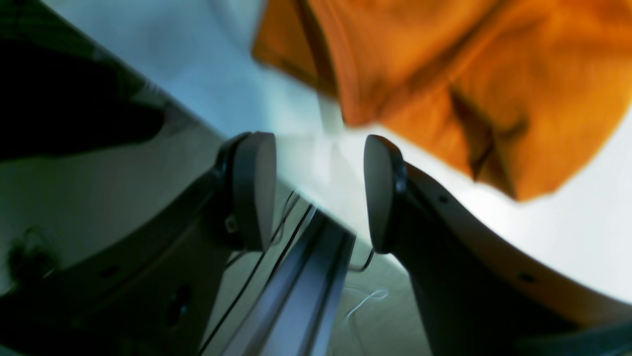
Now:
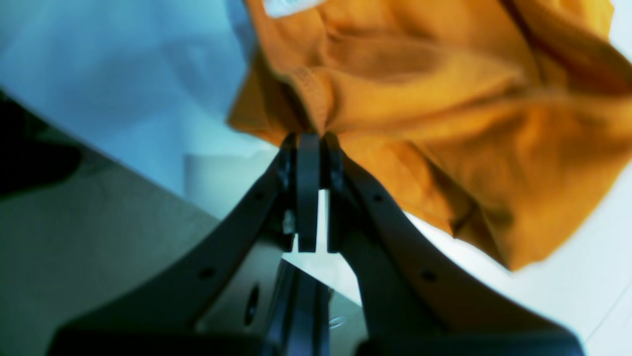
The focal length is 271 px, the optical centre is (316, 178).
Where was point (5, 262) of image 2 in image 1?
[109, 210]
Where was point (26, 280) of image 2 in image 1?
[123, 225]
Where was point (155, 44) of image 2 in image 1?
out of view
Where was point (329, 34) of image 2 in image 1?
out of view
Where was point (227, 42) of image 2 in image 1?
out of view
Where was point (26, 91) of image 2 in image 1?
[96, 43]
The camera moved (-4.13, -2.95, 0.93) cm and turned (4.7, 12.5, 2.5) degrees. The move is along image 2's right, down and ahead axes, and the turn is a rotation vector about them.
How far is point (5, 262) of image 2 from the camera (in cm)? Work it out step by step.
Match in image 1: (109, 210)
Lens distortion: too large to triangulate
Depth ≈ 106.5 cm
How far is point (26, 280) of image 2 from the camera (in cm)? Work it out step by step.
Match in image 1: (123, 225)
Lens distortion: too large to triangulate
Depth ≈ 107.5 cm
